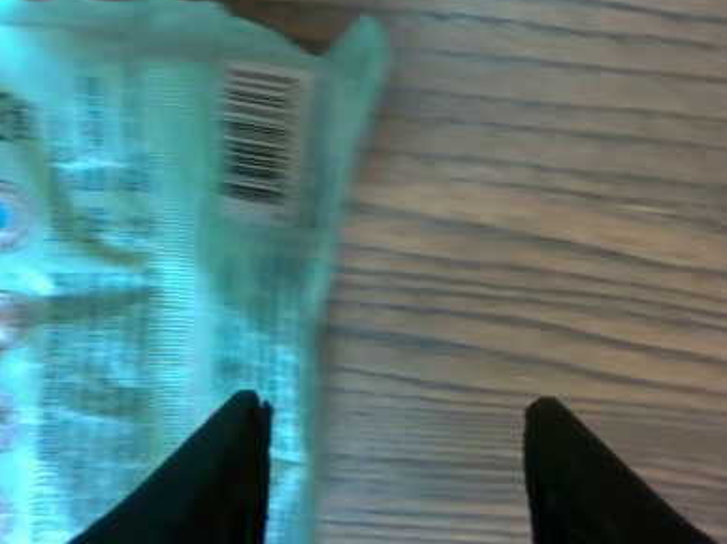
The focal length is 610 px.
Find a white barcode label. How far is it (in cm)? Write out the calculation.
Location: (266, 91)
Endpoints: (249, 220), (270, 67)
Apparent size = √((270 - 249)² + (220 - 67)²) = 154 px
Physical size ≈ 3.0 cm
Depth = focal length × physical size / apparent size = 610 × 3.0 / 154 = 11.9 cm
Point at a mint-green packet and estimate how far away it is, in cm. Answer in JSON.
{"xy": [149, 132], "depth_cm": 11.4}
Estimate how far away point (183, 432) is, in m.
0.13
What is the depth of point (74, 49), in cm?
11.1
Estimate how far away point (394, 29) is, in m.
0.13
